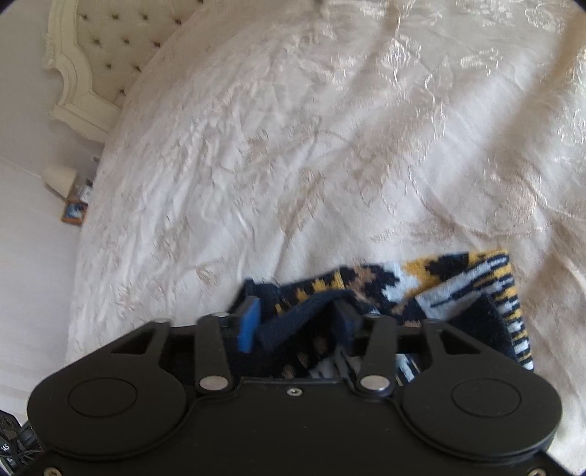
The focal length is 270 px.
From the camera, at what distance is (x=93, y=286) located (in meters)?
0.551

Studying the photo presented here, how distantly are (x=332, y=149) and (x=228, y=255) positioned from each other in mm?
136

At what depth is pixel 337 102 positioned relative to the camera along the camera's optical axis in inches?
9.14

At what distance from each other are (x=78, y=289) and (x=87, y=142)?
1182 mm

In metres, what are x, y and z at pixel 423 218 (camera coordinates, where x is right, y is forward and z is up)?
(0.079, 0.155, 0.014)

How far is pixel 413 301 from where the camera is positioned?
13.9 cm

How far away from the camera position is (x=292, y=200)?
8.86 inches

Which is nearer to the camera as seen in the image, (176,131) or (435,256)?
(435,256)

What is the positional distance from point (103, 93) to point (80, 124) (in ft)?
0.851

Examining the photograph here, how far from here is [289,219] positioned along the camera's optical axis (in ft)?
0.723

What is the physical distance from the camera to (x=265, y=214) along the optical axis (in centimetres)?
24.0

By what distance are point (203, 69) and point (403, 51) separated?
22.27 inches

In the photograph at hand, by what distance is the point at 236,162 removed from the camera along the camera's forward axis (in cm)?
29.6

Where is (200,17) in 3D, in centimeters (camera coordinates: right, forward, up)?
(-38.3, 77.0, 89.5)

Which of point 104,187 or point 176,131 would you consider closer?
point 176,131

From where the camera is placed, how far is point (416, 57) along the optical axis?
0.192 m

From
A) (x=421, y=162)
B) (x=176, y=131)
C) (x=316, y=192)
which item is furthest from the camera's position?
(x=176, y=131)

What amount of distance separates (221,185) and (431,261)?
0.785 feet

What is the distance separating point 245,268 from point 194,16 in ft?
3.973

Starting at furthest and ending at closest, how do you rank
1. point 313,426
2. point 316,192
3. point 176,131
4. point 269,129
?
point 176,131, point 269,129, point 316,192, point 313,426

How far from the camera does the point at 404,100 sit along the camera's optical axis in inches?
7.35

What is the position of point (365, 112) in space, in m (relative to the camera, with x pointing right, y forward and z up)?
(0.059, 0.207, 0.108)

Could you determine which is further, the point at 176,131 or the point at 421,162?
the point at 176,131
